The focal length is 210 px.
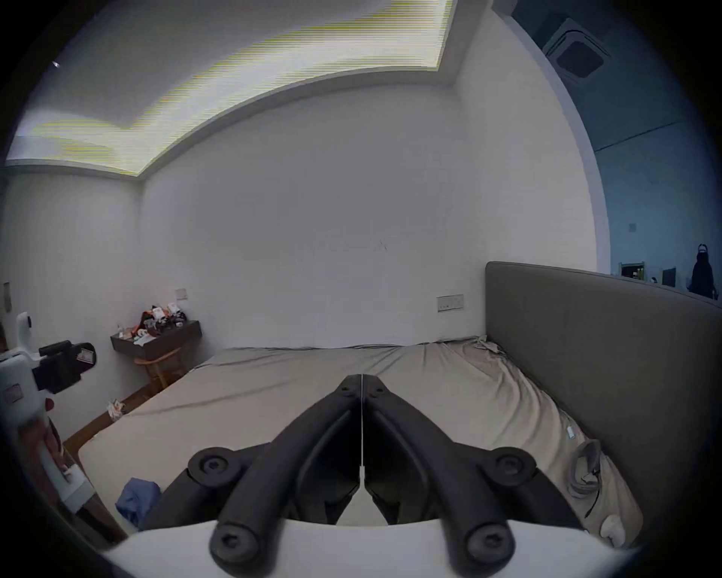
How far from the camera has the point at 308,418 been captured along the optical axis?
0.069 m

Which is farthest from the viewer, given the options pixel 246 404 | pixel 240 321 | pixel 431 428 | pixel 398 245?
pixel 240 321

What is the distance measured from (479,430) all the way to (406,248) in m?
1.025

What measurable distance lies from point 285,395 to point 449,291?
3.631 feet

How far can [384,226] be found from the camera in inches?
49.35

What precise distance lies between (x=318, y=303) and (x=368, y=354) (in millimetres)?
460

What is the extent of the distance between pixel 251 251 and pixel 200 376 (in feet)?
2.975

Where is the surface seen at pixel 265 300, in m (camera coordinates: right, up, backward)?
(-0.672, -0.077, -1.411)

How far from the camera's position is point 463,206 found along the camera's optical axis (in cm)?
117.9

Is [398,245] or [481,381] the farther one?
[398,245]

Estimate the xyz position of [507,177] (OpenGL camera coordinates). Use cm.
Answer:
(75.8, 58.0, -83.8)

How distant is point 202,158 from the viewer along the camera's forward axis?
127.0cm

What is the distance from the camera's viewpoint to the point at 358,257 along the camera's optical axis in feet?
4.266

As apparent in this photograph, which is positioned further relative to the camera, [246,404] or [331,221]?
[331,221]

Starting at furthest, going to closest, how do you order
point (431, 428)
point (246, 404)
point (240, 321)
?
1. point (240, 321)
2. point (246, 404)
3. point (431, 428)

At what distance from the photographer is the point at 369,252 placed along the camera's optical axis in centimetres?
129.0

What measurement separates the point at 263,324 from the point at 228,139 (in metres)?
1.537

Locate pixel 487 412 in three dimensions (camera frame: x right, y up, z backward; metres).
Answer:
(0.469, -0.458, -0.619)

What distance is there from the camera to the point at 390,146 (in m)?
1.162

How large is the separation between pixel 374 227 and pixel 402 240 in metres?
0.188

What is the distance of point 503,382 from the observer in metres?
0.765

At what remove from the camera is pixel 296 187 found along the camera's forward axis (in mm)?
1262

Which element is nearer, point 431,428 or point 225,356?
point 431,428
